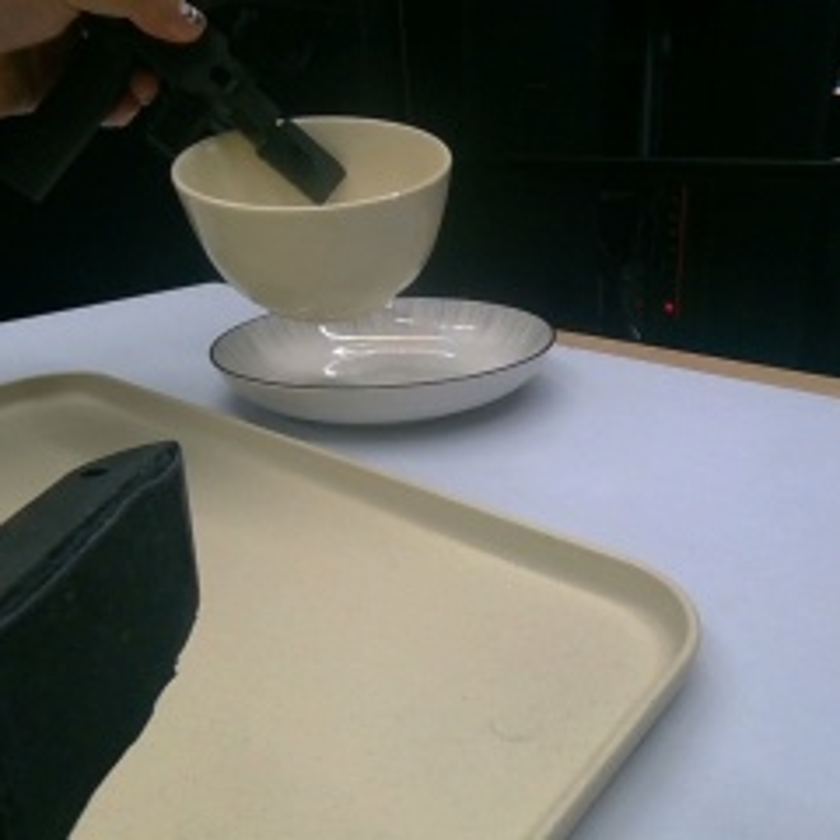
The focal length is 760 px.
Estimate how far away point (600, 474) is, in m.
0.31
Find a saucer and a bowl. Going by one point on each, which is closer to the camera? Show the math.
Saucer: at (379, 362), depth ~ 45.2 cm
Bowl: at (313, 211), depth ~ 30.2 cm
Comparison: 30.2 < 45.2
Answer: bowl
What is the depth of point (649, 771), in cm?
16.9
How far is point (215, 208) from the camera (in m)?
0.31
